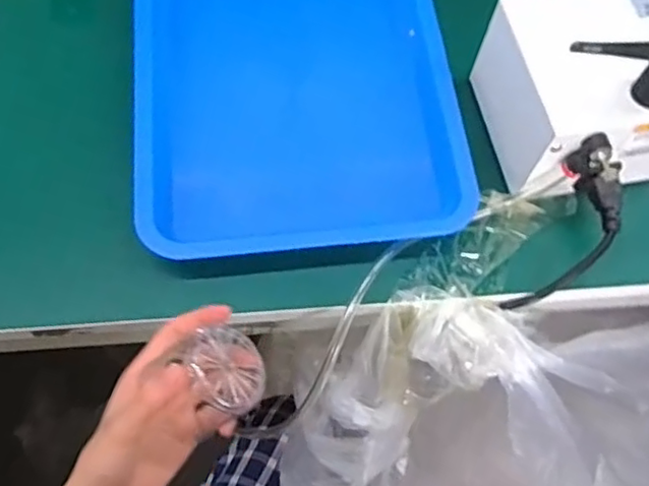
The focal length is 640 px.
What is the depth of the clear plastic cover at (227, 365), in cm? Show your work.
Endpoints: (204, 327), (250, 410)
True size ≈ 5.7 cm
Size in the image = √((250 − 204)² + (410 − 327)²) = 95 px
Distance from the camera = focal length × true size / size in the image = 640 × 5.7 / 95 = 38.4 cm
